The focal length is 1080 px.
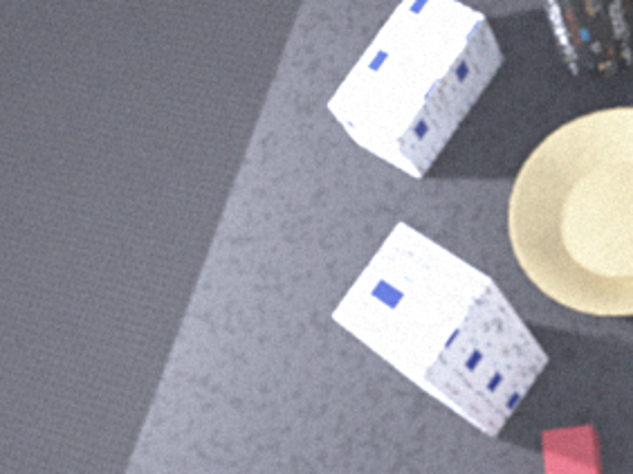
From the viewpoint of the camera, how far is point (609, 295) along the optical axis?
797mm

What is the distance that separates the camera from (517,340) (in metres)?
0.736

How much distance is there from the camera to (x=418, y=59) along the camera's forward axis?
869mm

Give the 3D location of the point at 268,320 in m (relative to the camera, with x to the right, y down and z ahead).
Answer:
(-0.040, 0.070, 0.917)

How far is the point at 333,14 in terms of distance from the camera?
3.295 ft

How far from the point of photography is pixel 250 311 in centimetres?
92.6

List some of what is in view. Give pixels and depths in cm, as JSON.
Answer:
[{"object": "cube", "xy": [573, 457], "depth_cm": 74.3}, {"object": "box", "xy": [443, 329], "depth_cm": 64.7}, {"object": "plate", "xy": [620, 212], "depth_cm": 82.8}]

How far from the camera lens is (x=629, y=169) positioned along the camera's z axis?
0.838m

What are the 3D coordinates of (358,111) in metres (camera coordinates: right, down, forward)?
(0.034, -0.100, 0.873)

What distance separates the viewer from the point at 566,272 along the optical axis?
82.0 cm

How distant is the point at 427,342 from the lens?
2.124 ft
